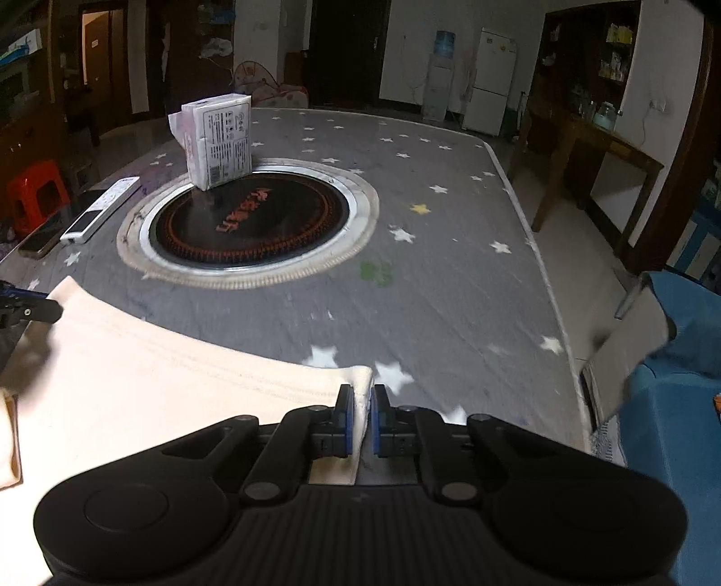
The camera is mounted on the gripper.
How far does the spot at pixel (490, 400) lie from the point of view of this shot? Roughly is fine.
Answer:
Its depth is about 21 cm.
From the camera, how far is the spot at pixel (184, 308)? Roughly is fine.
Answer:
I'd estimate 24 cm.
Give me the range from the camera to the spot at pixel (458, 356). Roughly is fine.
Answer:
The spot at pixel (458, 356) sits about 23 cm away.
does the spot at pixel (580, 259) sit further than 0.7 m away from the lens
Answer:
Yes.
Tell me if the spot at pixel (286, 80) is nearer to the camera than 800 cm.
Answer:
Yes.
